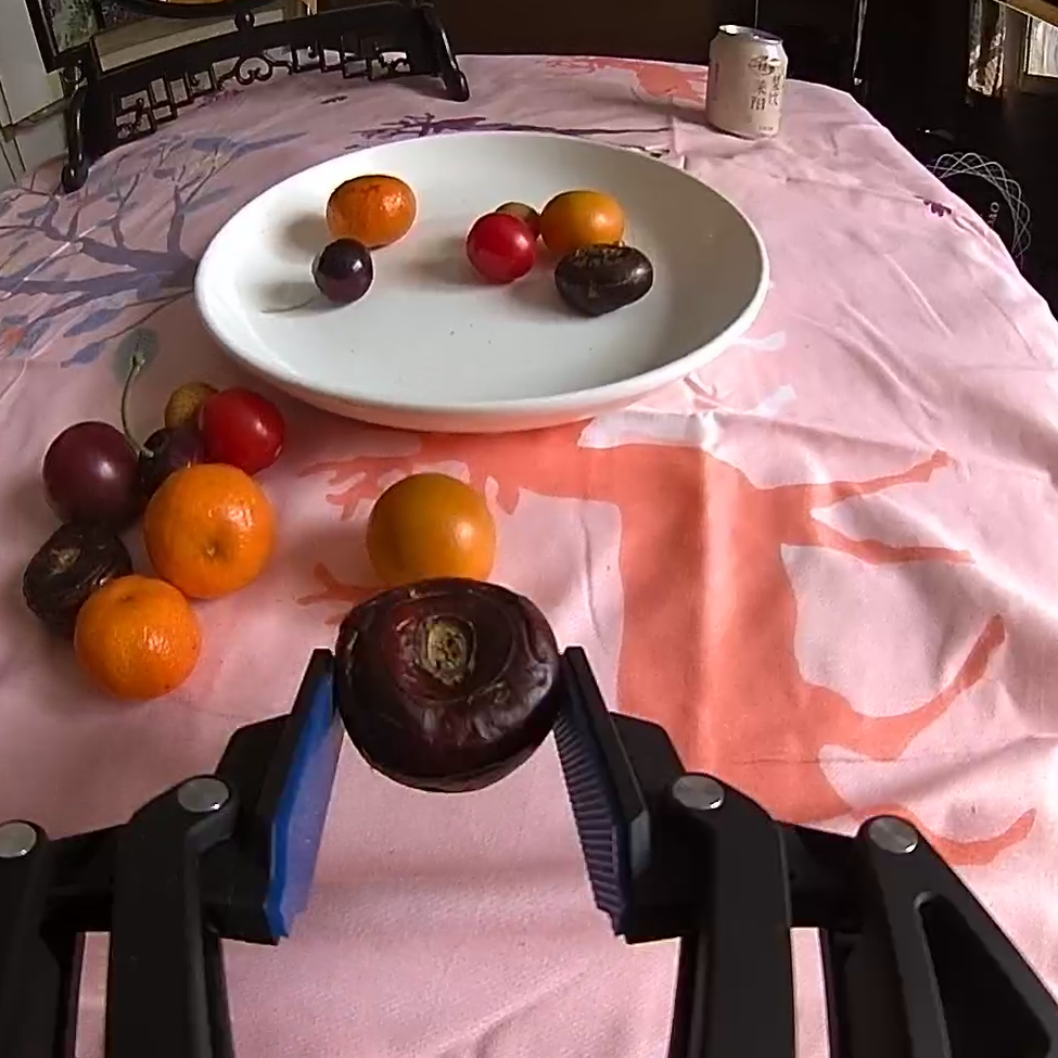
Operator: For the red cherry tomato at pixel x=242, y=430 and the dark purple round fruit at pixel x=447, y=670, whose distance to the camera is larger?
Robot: The more distant is the red cherry tomato.
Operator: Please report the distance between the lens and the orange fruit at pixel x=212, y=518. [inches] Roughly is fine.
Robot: It's roughly 7 inches from the lens.
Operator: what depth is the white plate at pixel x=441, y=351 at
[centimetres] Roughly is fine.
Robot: 26 centimetres.
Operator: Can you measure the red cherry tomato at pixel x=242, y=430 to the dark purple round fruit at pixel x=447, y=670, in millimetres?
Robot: Roughly 144 millimetres.
